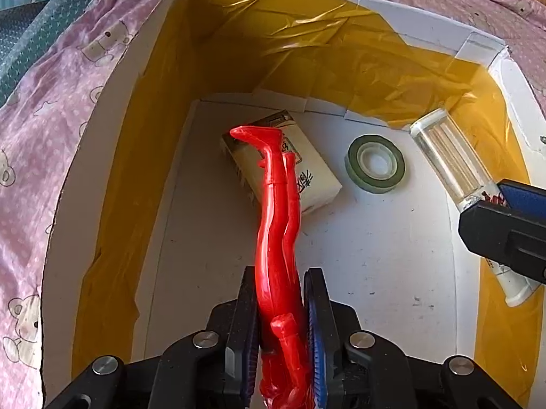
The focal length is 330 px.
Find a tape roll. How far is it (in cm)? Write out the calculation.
Pixel: (376, 164)
Endpoints: (352, 142), (396, 186)
Span in pixels = √((396 − 352)² + (186 − 142)²) = 62 px
Real span ≈ 4.9 cm
Distance = focal length × real span ÷ span in pixels = 330 × 4.9 ÷ 62 = 26.1 cm
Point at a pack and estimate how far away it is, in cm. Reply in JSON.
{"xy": [314, 178], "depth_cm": 21.8}
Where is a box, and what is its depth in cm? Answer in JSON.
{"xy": [421, 18], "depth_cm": 17.4}
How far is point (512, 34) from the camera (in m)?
0.40
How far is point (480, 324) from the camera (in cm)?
18.0
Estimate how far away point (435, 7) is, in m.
0.37
